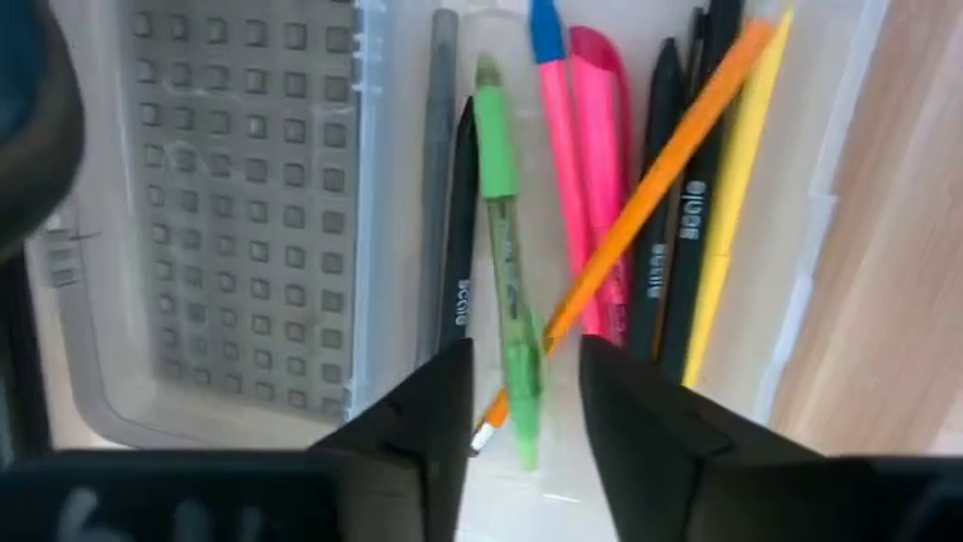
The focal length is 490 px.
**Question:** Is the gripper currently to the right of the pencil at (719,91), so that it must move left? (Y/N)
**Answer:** N.

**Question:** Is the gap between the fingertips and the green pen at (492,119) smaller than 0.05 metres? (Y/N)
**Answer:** N.

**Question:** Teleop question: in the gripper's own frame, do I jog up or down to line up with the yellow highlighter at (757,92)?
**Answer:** Move up.

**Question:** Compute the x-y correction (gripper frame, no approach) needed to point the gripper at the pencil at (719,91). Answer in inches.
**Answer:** The gripper should go 2.1 inches right and 2.3 inches up.

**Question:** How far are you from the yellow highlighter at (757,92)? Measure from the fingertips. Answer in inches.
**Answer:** That's about 4.2 inches.

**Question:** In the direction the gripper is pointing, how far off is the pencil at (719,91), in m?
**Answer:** Around 0.046 metres forward.

